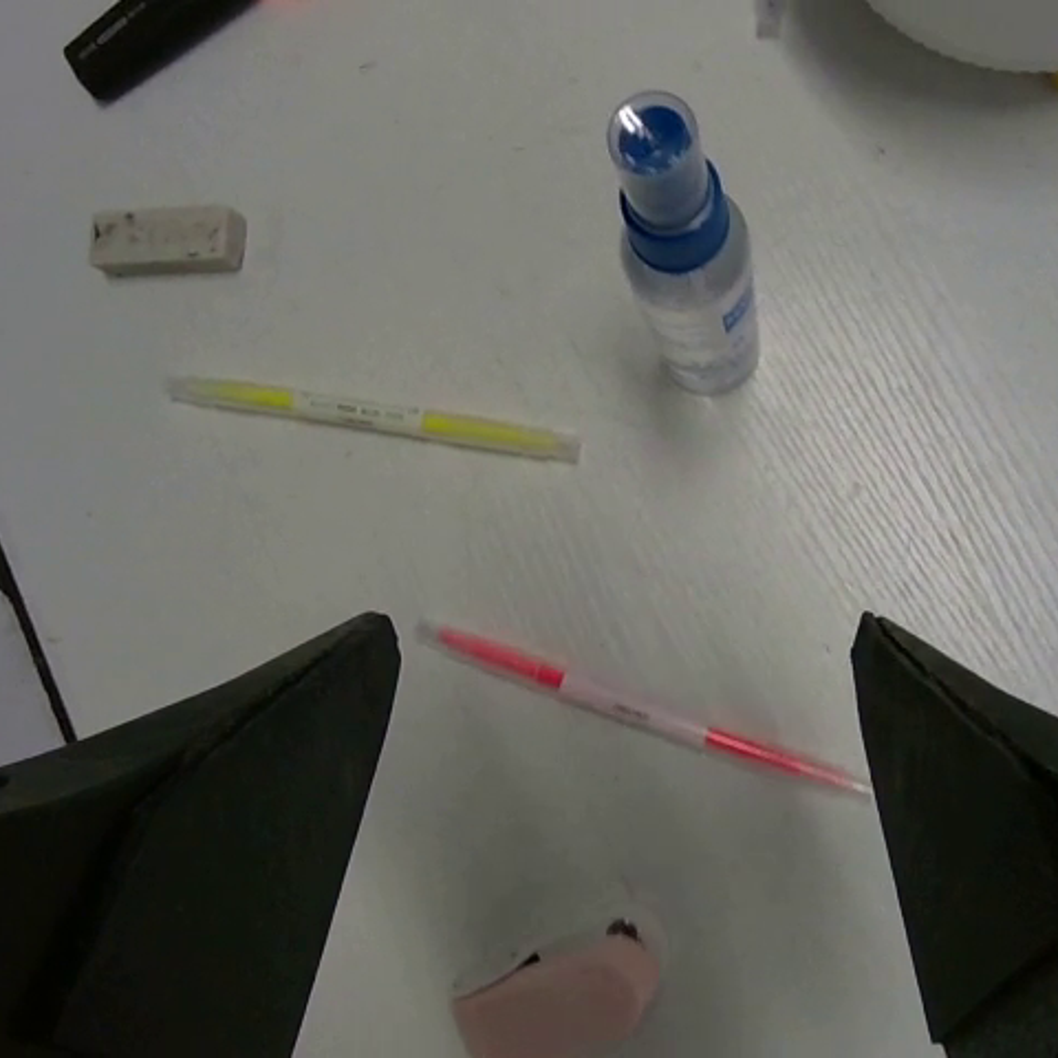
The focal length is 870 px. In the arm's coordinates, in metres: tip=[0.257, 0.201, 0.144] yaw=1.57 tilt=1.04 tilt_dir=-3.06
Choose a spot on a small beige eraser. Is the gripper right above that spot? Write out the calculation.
Small beige eraser: at (177, 241)
Where the gripper would land: (691, 651)
Error right in the picture ~ -0.184 m
Error up in the picture ~ 0.143 m
Picture right, in the arm's axes = (cos(yaw), sin(yaw)) = (cos(1.57), sin(1.57)) = (0.001, 1.000)
Picture up, in the arm's axes = (-sin(yaw), cos(yaw)) = (-1.000, 0.001)
Move = error right * picture right + error up * picture up = -0.184 * (0.001, 1.000) + 0.143 * (-1.000, 0.001) = (-0.143, -0.184) m
Goal = tip + move = (0.257, 0.201) + (-0.143, -0.184) = (0.114, 0.017) m
Distance to move = sqrt((-0.143)**2 + (-0.184)**2) = 0.233 m
Lined up (within 0.02 m)? 0.233 >= 0.02, so no
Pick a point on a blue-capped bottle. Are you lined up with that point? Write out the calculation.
Blue-capped bottle: at (686, 252)
Where the gripper would land: (691, 651)
Error right in the picture ~ 0.008 m
Error up in the picture ~ 0.083 m
Picture right, in the arm's axes = (cos(yaw), sin(yaw)) = (cos(1.57), sin(1.57)) = (0.001, 1.000)
Picture up, in the arm's axes = (-sin(yaw), cos(yaw)) = (-1.000, 0.001)
Move = error right * picture right + error up * picture up = 0.008 * (0.001, 1.000) + 0.083 * (-1.000, 0.001) = (-0.083, 0.008) m
Goal = tip + move = (0.257, 0.201) + (-0.083, 0.008) = (0.174, 0.209) m
Distance to move = sqrt((-0.083)**2 + 0.008**2) = 0.083 m
Lined up (within 0.02 m)? 0.083 >= 0.02, so no
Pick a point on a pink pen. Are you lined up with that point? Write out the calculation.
Pink pen: at (499, 660)
Where the gripper would land: (691, 651)
Error right in the picture ~ -0.063 m
Error up in the picture ~ -0.004 m
Picture right, in the arm's axes = (cos(yaw), sin(yaw)) = (cos(1.57), sin(1.57)) = (0.001, 1.000)
Picture up, in the arm's axes = (-sin(yaw), cos(yaw)) = (-1.000, 0.001)
Move = error right * picture right + error up * picture up = -0.063 * (0.001, 1.000) + (-0.004) * (-1.000, 0.001) = (0.004, -0.063) m
Goal = tip + move = (0.257, 0.201) + (0.004, -0.063) = (0.261, 0.138) m
Distance to move = sqrt(0.004**2 + (-0.063)**2) = 0.063 m
Lined up (within 0.02 m)? 0.063 >= 0.02, so no
